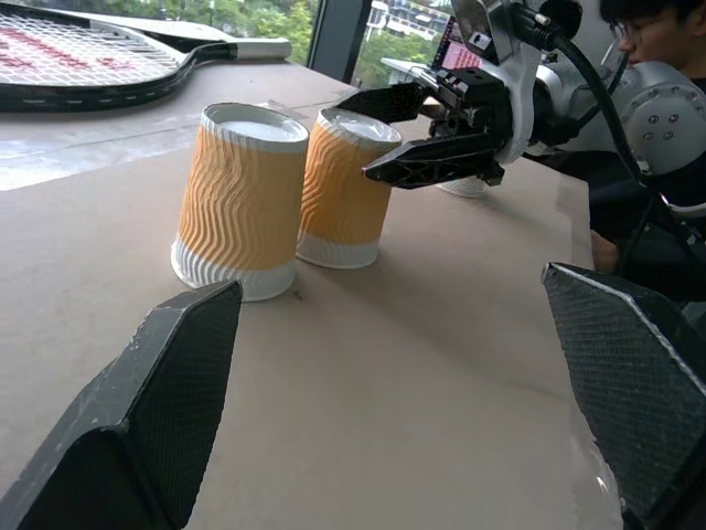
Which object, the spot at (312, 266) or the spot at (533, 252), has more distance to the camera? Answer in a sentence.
The spot at (533, 252) lies farther out.
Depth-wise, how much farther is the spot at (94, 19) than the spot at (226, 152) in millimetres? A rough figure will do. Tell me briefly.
Close to 340 millimeters.
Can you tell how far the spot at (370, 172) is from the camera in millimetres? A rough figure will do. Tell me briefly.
About 253 millimeters.
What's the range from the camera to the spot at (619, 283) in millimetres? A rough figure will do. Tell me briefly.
Roughly 83 millimeters from the viewpoint.
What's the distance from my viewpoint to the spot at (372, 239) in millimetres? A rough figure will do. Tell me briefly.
288 millimeters.
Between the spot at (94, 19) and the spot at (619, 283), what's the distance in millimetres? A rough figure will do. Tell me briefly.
About 669 millimeters, straight-line.
